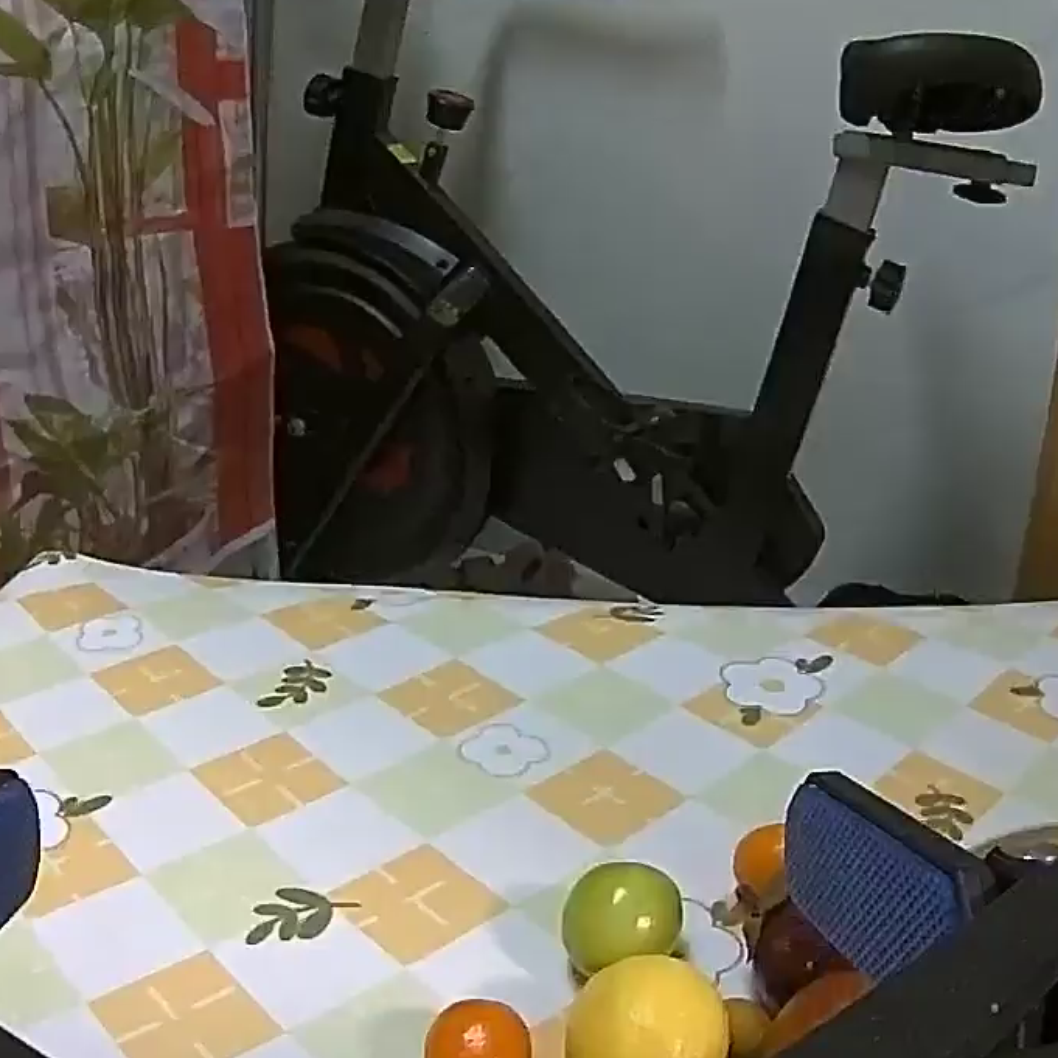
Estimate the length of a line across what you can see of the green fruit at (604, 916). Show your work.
Actual size ≈ 4.6 cm
Opposite edges: (560, 929), (679, 897)
Apparent size = √((679 - 560)² + (929 - 897)²) = 123 px
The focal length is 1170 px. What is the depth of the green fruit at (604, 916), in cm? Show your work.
Depth = focal length × actual size / apparent size = 1170 × 4.6 / 123 = 43.8 cm
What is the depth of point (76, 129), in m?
1.072
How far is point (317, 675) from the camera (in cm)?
63.0
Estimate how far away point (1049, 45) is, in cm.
112.3
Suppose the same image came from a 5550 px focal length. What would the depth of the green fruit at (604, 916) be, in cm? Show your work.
Depth = focal length × actual size / apparent size = 5550 × 4.6 / 123 = 207.6 cm
